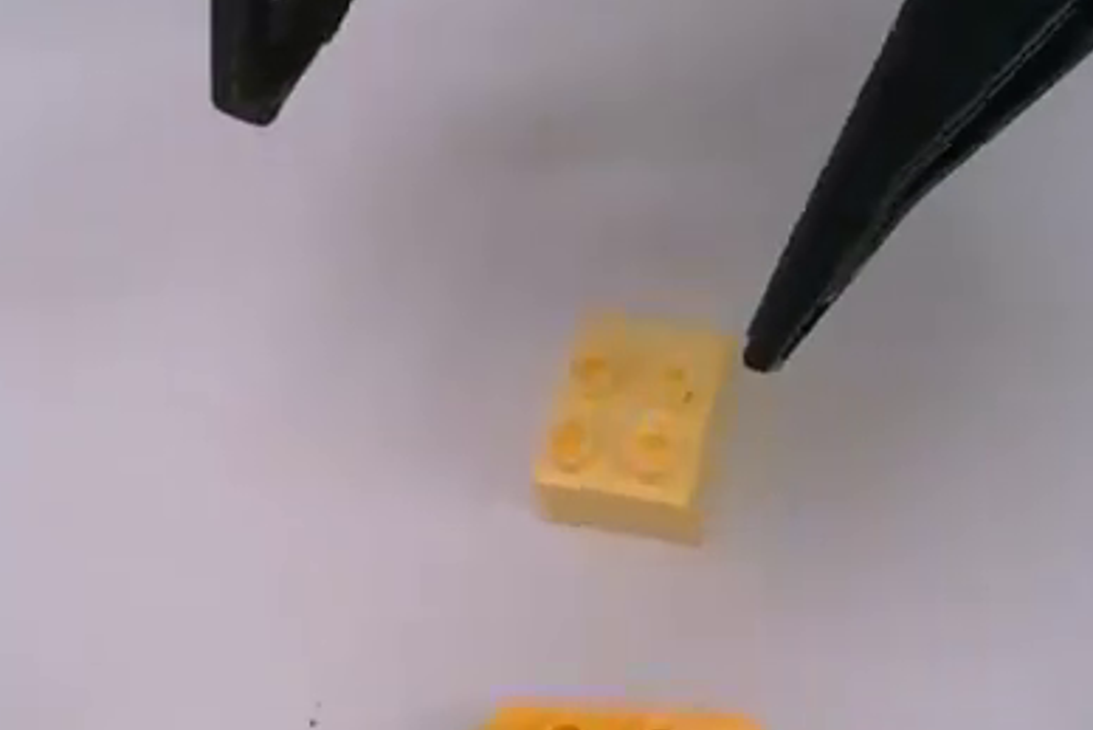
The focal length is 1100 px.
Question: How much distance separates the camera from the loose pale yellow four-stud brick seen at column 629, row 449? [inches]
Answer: roughly 8.3 inches

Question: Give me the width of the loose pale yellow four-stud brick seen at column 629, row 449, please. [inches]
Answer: roughly 1.3 inches

